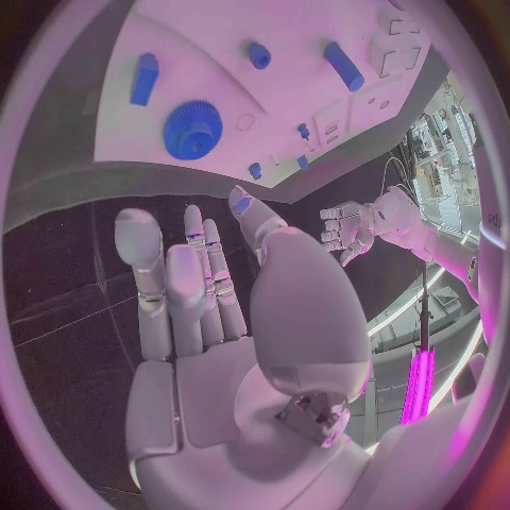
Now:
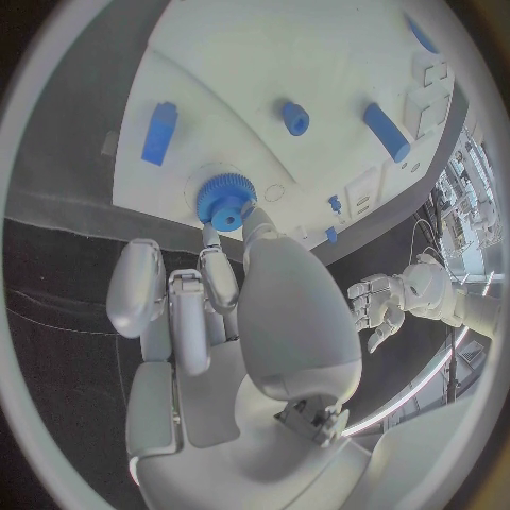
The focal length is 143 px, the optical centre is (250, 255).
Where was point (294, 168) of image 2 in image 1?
[261, 97]
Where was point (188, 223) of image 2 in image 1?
[166, 162]
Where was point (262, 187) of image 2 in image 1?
[234, 117]
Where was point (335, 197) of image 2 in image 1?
[303, 125]
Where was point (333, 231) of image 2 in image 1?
[304, 160]
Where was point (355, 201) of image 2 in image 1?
[323, 130]
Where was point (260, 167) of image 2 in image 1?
[231, 99]
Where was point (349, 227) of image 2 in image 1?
[319, 157]
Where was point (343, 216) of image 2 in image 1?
[313, 144]
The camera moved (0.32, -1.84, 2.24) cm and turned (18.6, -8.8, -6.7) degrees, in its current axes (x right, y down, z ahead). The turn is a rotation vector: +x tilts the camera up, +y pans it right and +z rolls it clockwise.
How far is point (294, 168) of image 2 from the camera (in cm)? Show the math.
Match in image 1: (261, 97)
Lens distortion: too large to triangulate
Depth: about 10.9 cm
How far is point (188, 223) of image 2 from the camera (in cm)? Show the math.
Match in image 1: (166, 162)
Lens distortion: too large to triangulate
Depth: about 15.3 cm
